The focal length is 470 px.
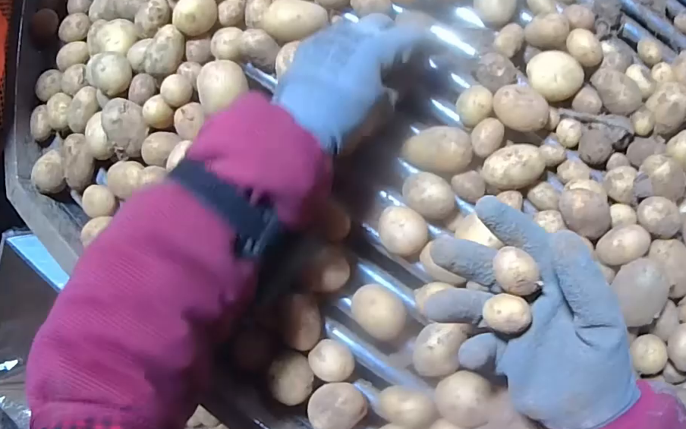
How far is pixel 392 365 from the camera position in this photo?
0.39 meters

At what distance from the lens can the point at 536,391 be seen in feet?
0.86

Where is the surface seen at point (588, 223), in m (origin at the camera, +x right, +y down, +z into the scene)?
(0.180, 0.005, 0.311)

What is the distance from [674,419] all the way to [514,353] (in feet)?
0.38

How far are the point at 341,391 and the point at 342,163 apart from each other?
186 millimetres

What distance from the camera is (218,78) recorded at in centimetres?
39.0

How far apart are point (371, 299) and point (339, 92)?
0.16 m

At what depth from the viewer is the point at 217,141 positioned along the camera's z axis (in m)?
0.27

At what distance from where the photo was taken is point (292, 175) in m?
0.28

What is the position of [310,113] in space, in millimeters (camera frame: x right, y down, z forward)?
(-23, -67, 305)

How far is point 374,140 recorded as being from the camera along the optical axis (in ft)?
1.33

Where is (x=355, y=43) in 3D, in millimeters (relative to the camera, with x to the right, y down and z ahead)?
(5, -118, 309)

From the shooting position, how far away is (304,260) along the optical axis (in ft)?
1.18

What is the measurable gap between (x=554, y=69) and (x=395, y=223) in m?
0.19

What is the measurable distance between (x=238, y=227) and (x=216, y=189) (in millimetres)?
26

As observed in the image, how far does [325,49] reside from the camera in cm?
31.3

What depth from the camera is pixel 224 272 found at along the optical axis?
0.867 ft
